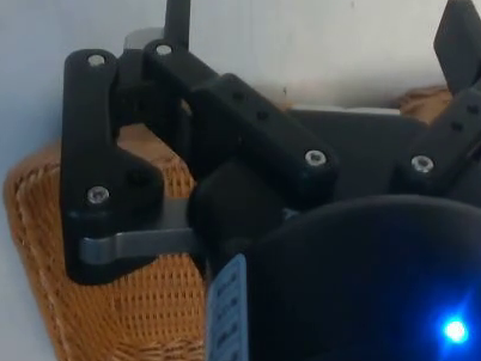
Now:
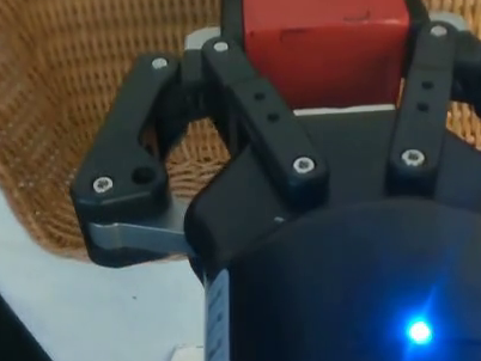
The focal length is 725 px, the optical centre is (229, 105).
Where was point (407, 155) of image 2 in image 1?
moved
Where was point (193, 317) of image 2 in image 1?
out of view
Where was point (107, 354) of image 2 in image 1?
out of view
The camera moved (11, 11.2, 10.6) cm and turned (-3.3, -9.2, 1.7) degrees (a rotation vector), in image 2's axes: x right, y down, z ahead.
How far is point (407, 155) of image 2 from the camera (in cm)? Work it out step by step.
Match in image 1: it moved, so can't triangulate
Depth: about 13.7 cm
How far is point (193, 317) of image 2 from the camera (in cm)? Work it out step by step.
Match in image 1: out of view, so can't triangulate
Depth: about 65.2 cm
